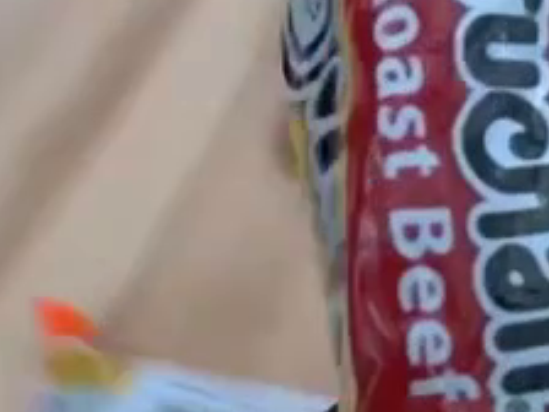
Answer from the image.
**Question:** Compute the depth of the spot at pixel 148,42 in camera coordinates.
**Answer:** 367 mm

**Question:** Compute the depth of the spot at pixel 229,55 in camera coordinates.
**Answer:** 363 mm

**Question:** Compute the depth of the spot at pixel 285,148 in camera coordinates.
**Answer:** 331 mm

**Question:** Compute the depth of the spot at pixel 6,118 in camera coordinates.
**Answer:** 342 mm

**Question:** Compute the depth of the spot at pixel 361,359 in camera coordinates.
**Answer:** 64 mm

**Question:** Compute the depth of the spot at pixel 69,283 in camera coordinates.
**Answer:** 296 mm

